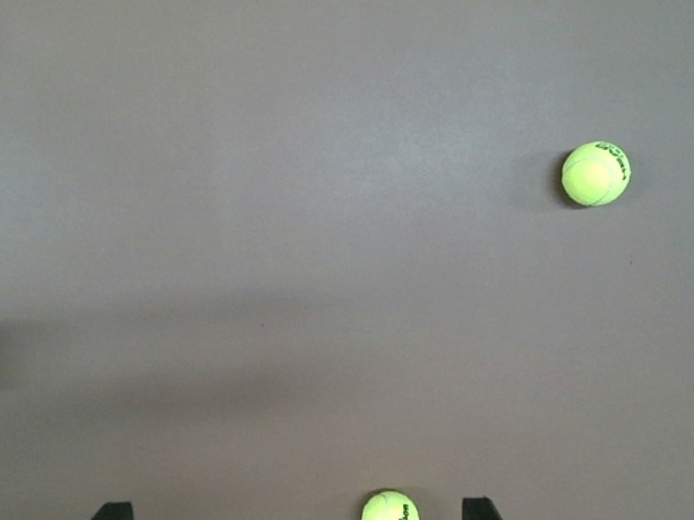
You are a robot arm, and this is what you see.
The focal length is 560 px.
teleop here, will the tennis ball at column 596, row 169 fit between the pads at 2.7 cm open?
No
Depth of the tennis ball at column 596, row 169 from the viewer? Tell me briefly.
Along the camera's viewing axis, the tennis ball at column 596, row 169 is 57.2 cm out.
